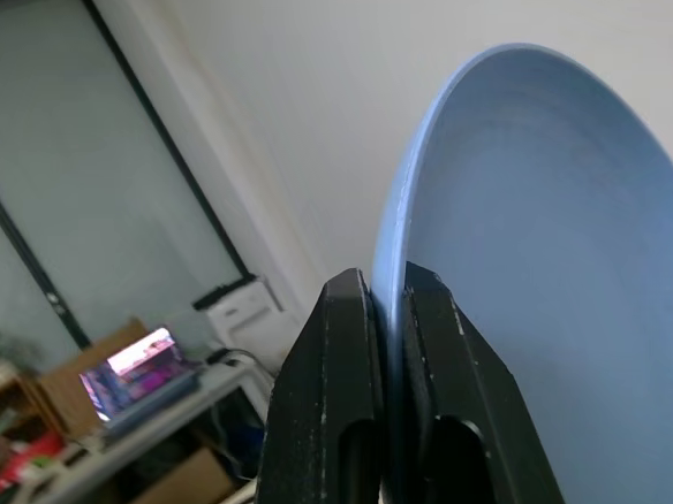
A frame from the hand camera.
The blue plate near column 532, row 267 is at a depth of 15.2 cm.
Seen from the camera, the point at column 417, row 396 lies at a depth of 6.5 cm.
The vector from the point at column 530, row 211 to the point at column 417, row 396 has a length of 11.2 cm.
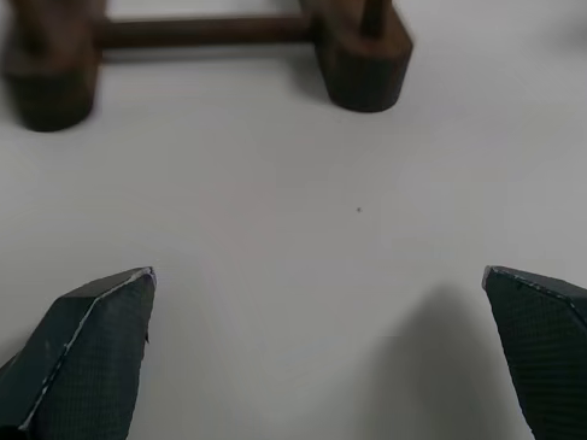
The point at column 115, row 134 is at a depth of 14.2 cm.
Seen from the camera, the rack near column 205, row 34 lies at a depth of 16.5 cm.
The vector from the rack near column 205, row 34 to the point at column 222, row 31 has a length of 0.6 cm.
